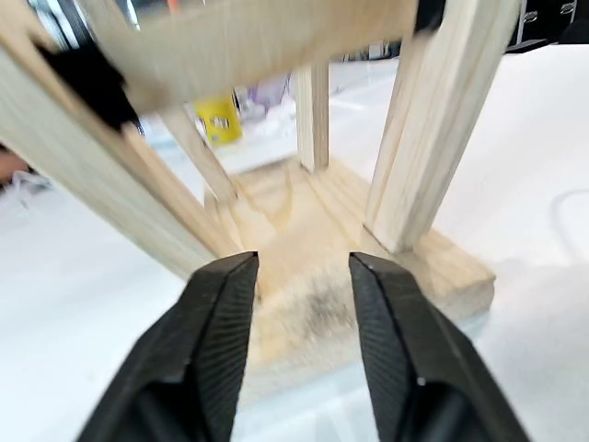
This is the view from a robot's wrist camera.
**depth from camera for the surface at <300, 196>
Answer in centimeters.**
22.8

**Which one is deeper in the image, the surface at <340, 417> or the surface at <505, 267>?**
surface at <505, 267>

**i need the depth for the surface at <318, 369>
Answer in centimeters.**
13.5

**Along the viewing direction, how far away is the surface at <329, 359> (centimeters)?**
13.3

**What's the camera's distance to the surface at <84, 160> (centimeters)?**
8.3

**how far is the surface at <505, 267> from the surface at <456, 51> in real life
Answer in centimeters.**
12.1

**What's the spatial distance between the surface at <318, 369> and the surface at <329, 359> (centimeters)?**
0.8

